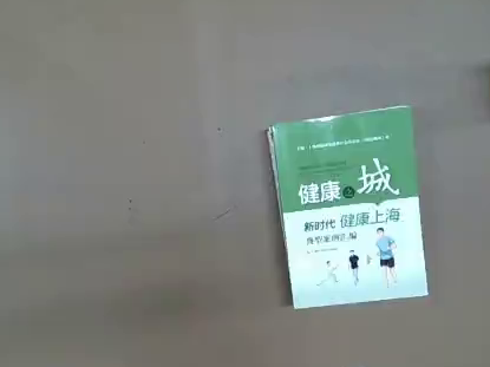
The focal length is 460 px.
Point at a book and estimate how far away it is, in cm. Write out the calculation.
Position in the image: (345, 170)
Endpoints: (339, 116), (358, 303)
Span in the image = √((358 − 339)² + (303 − 116)²) = 188 px
Real span ≈ 24.0 cm
Depth = focal length × real span / span in the image = 460 × 24.0 / 188 = 58.7 cm
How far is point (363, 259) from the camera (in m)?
0.586
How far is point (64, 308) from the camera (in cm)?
64.6
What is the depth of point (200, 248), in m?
0.631
